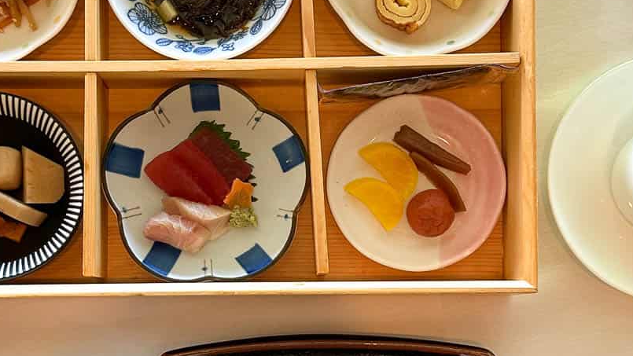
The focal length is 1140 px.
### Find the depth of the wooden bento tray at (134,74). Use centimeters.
about 61.5 centimeters

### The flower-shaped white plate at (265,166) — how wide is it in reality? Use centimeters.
about 11.3 centimeters

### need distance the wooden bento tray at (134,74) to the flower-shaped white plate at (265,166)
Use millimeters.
about 90 millimeters

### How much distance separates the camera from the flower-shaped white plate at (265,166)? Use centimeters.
about 64.4 centimeters

